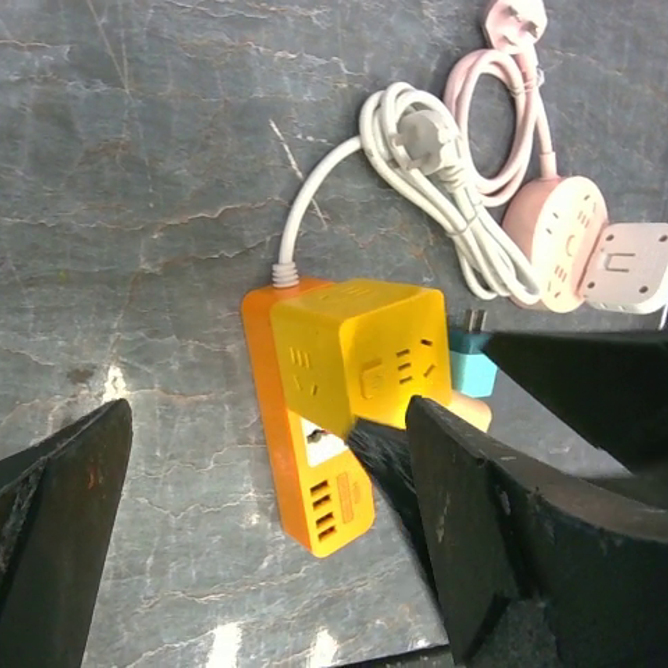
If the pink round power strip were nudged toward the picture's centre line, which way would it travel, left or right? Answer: left
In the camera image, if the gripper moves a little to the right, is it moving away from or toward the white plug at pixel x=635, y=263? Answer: toward
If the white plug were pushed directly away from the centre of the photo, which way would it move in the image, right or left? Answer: right
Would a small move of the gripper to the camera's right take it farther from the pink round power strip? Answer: no
